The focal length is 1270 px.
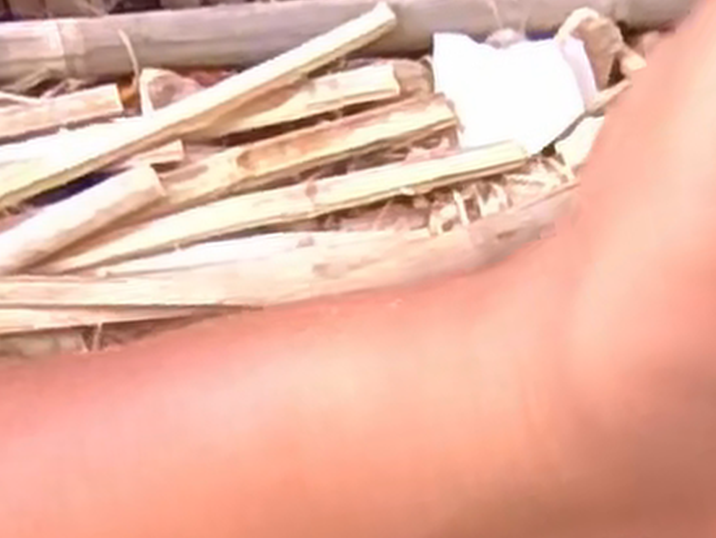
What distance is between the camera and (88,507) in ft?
0.727

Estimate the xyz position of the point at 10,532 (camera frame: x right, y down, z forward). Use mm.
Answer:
(-63, 48, 227)

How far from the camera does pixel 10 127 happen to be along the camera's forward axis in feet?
3.283

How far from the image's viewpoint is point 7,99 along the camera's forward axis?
3.325 ft

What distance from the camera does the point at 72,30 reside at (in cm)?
101.9

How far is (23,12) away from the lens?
107.4 centimetres

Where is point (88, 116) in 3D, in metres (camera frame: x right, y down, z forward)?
(-0.208, -0.116, 1.005)

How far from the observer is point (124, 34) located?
1020mm

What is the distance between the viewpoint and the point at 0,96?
1.015 meters

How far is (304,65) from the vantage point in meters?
1.008

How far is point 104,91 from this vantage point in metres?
1.012
